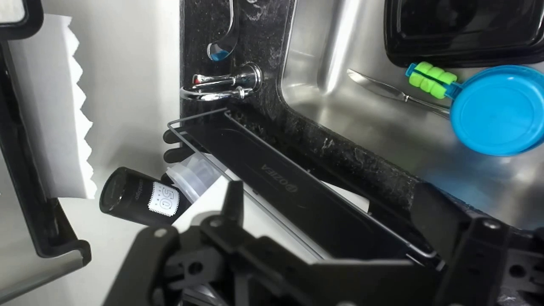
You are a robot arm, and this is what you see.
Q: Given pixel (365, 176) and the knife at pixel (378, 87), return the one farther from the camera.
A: knife at pixel (378, 87)
